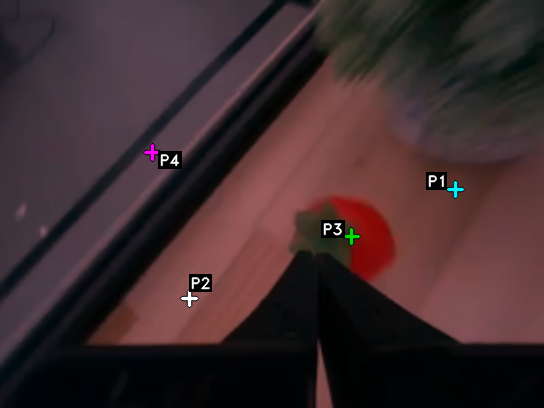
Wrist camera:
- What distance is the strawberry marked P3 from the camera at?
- 13.3 centimetres
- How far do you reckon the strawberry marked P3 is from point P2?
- 10.2 centimetres
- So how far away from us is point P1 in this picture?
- 18.7 centimetres
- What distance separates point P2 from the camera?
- 19.4 centimetres
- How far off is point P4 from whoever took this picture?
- 145.2 centimetres
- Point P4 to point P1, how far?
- 139.9 centimetres
